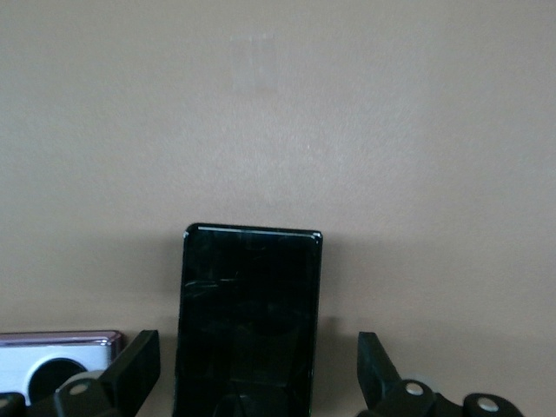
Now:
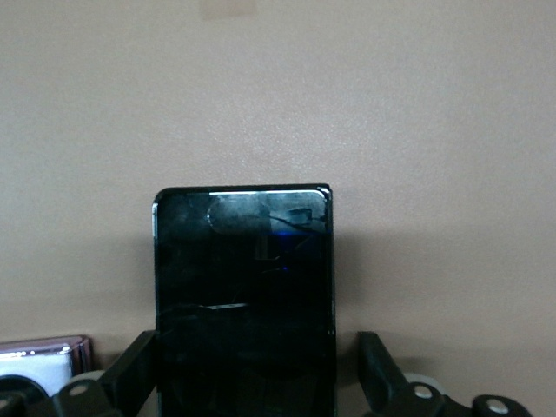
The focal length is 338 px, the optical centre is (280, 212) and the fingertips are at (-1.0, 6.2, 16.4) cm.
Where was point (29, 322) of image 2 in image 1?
[73, 317]
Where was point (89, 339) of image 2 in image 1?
[121, 334]
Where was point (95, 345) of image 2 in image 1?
[126, 340]
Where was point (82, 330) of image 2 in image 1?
[114, 326]
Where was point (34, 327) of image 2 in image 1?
[76, 321]
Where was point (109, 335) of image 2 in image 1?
[136, 332]
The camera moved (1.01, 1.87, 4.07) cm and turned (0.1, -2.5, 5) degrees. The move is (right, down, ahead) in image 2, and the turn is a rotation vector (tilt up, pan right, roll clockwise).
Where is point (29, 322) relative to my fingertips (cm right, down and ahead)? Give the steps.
Same point in image 1: (73, 317)
Lens distortion: small
Corrected for the turn = (73, 317) rotated by (-0.1, 2.5, -5) degrees = (102, 332)
Parallax in x = 102 - 29 = 73 px
Pixels from centre = 102 - 280 = -178 px
Depth = (focal length * move right - pixels from centre * move ahead) / parallax = (338 * 1.01 - (-178) * 4.07) / 73 = (341.38 - (-724.46)) / 73 = 1065.84 / 73 = 14.6 cm
Right of the camera ~ -11.0 cm
Down from the camera ~ 4.8 cm
Offset = (right, down, depth) - fingertips = (-11.0, 4.8, 14.6) - (-1.0, 6.2, 16.4) = (-10.0, -1.4, -1.8) cm
Between the fingers? no
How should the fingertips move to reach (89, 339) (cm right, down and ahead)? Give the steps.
Same point in image 1: (121, 334)
Lens distortion: small
Corrected for the turn = (121, 334) rotated by (-0.1, 2.5, -5) degrees = (150, 345)
Parallax in x = 150 - 89 = 61 px
Pixels from centre = 150 - 280 = -130 px
Depth = (focal length * move right - pixels from centre * move ahead) / parallax = (338 * 1.01 - (-130) * 4.07) / 61 = (341.38 - (-529.1)) / 61 = 870.48 / 61 = 14.3 cm
Right of the camera = (x - centre x) * depth / focal length = (89 - 280) * 14.3 / 338 = -8.1 cm
Down from the camera = (y - centre y) * depth / focal length = (339 - 212) * 14.3 / 338 = 5.4 cm
Offset = (right, down, depth) - fingertips = (-8.1, 5.4, 14.3) - (-1.0, 6.2, 16.4) = (-7.1, -0.8, -2.1) cm
Between the fingers? no
